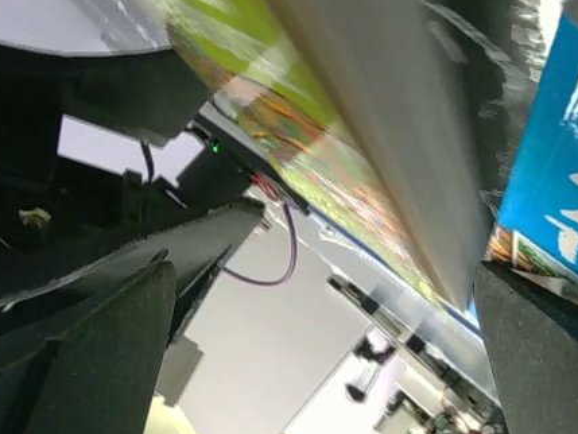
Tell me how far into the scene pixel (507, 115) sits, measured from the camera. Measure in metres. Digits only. 0.107
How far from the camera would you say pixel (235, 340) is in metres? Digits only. 2.712
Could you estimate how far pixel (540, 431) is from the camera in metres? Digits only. 0.102
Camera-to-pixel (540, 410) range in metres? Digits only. 0.101
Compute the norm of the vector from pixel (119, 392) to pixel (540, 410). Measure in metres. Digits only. 0.085
